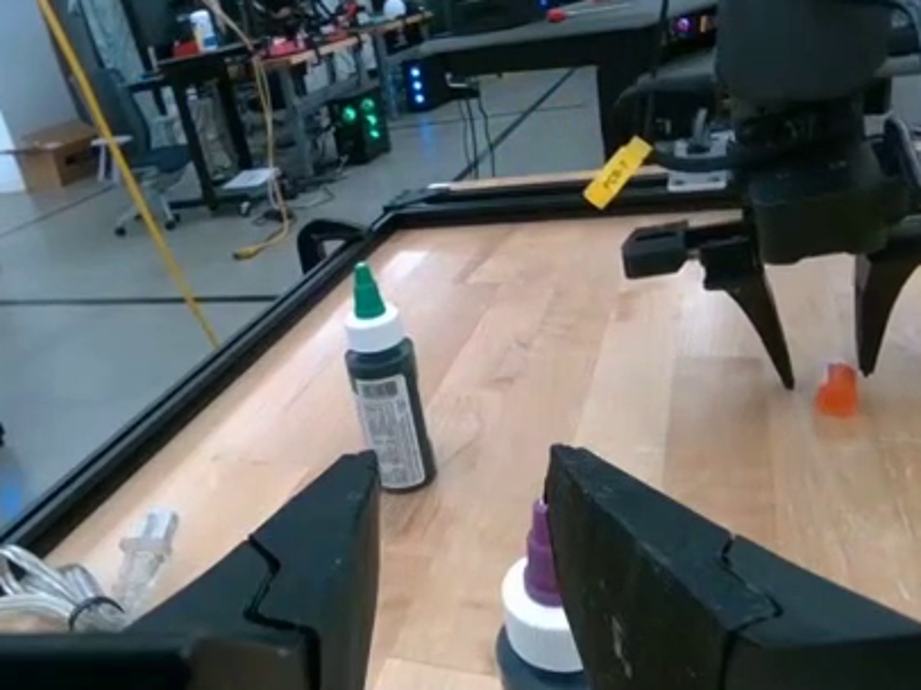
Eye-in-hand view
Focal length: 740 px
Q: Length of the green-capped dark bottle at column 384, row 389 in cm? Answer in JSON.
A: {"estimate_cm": 12.4}
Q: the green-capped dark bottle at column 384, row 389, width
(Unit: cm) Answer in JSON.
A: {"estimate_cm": 3.2}
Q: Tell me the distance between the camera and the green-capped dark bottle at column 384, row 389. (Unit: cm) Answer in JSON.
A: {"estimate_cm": 36.0}
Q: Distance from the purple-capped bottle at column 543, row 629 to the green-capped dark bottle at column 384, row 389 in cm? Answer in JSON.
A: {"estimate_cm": 16.9}
